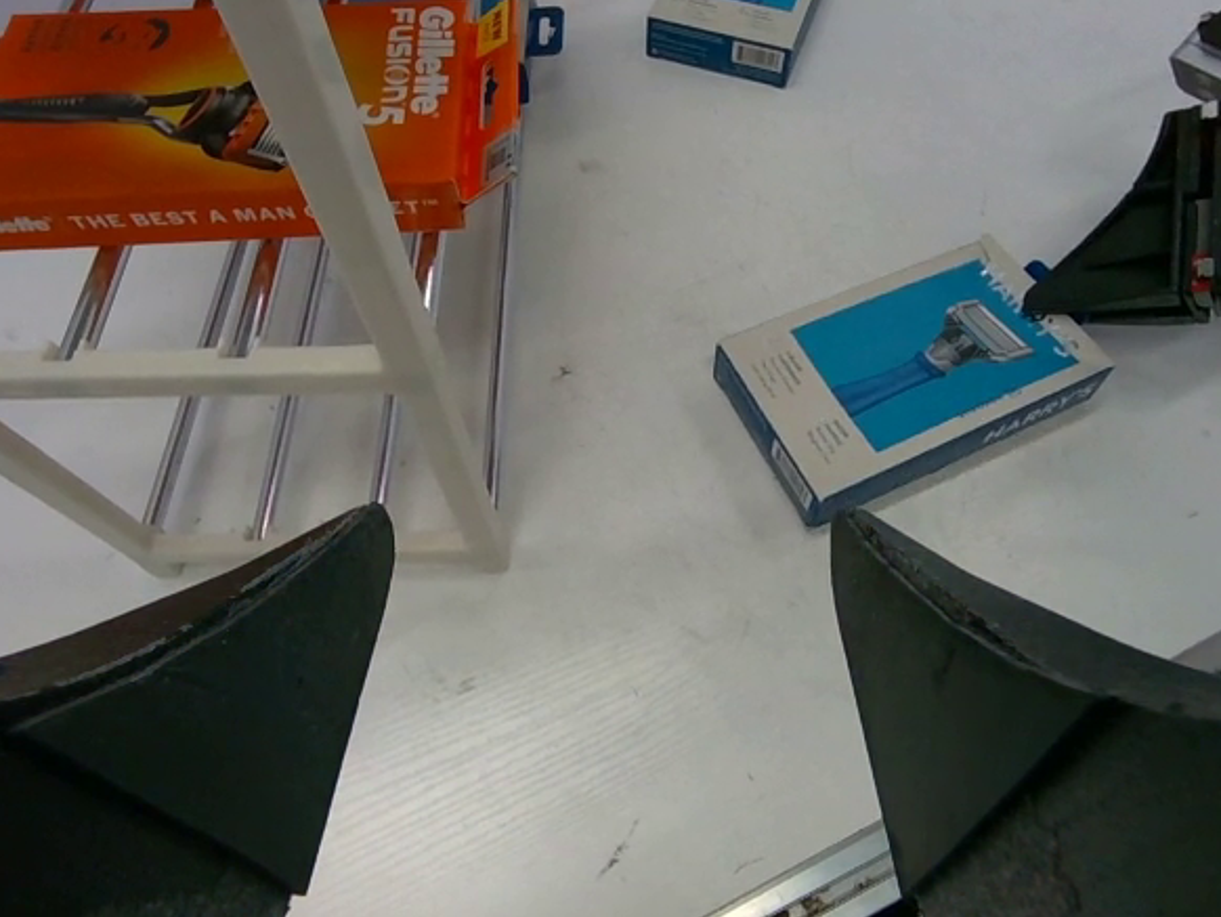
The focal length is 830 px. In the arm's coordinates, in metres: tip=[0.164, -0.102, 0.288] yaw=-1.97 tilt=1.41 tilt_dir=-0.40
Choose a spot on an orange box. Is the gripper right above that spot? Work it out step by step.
Orange box: at (122, 124)
Where the gripper would land: (623, 758)
Error right in the picture ≈ -0.179 m
Error up in the picture ≈ 0.172 m
Picture right, in the arm's axes = (cos(yaw), sin(yaw)) = (cos(-1.97), sin(-1.97)) = (-0.389, -0.921)
Picture up, in the arm's axes = (-sin(yaw), cos(yaw)) = (0.921, -0.389)
Move = error right × picture right + error up × picture up = -0.179 × (-0.389, -0.921) + 0.172 × (0.921, -0.389) = (0.228, 0.098) m
Goal = tip + move = (0.164, -0.102) + (0.228, 0.098) = (0.392, -0.004) m
Length of the move = √(0.228² + 0.098²) = 0.248 m
Lined up (within 0.02 m)? 0.248 ≥ 0.02, so no
